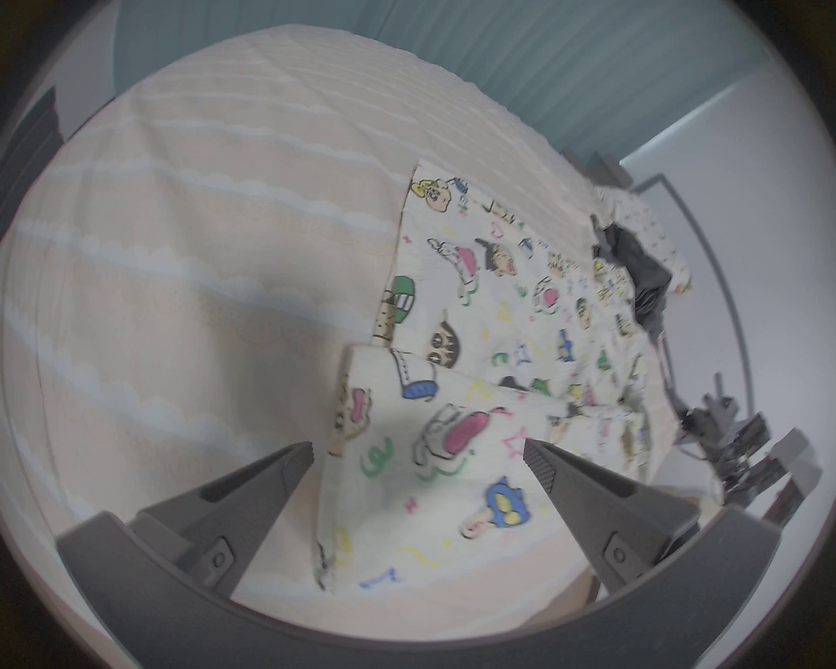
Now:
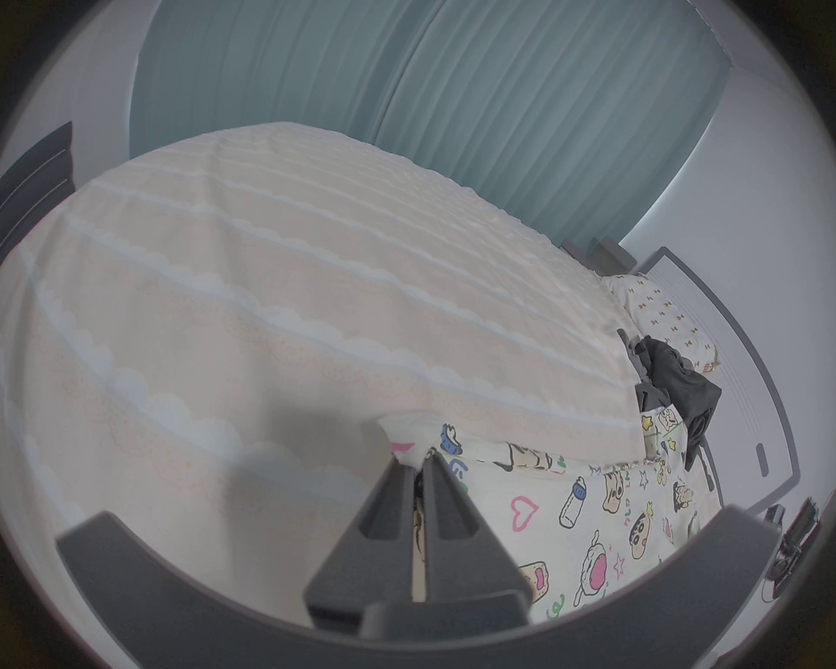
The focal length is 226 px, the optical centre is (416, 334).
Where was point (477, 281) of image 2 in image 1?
[472, 140]
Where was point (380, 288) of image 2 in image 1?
[413, 127]
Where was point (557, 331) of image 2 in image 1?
[529, 184]
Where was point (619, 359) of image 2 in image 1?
[584, 227]
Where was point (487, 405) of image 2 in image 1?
[474, 184]
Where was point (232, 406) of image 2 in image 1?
[355, 148]
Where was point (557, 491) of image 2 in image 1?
[515, 230]
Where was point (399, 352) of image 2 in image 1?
[427, 151]
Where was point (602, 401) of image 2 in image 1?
[558, 231]
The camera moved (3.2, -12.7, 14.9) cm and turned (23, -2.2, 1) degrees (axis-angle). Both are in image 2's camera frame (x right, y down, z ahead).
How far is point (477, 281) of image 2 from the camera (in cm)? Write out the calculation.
In image 1: (472, 140)
Lens distortion: too large to triangulate
Depth by eye ≈ 26.6 cm
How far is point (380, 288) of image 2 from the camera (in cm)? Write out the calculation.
In image 1: (413, 127)
Lens distortion: too large to triangulate
Depth by eye ≈ 17.8 cm
